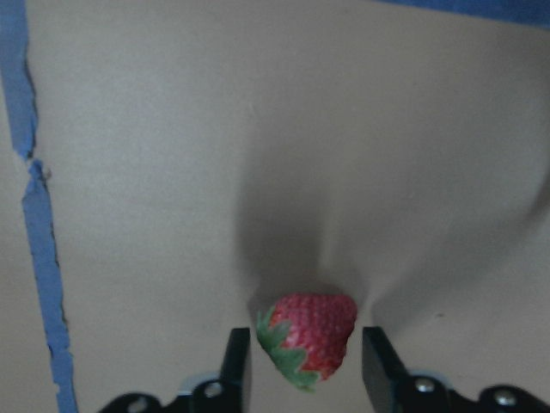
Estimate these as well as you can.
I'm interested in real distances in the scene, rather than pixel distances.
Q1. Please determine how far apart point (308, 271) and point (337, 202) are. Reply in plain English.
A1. Roughly 3.0 centimetres.

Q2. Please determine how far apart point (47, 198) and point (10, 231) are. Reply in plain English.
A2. Roughly 2.2 centimetres.

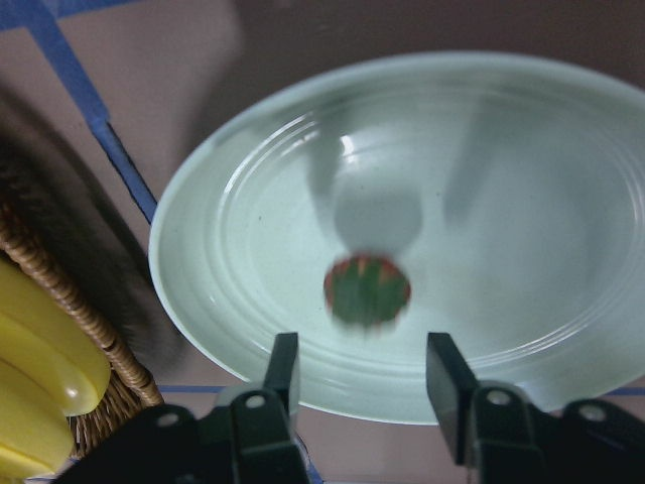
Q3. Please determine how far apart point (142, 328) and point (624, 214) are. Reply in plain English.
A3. Roughly 22.4 centimetres.

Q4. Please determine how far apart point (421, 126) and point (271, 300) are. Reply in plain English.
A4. Roughly 10.7 centimetres.

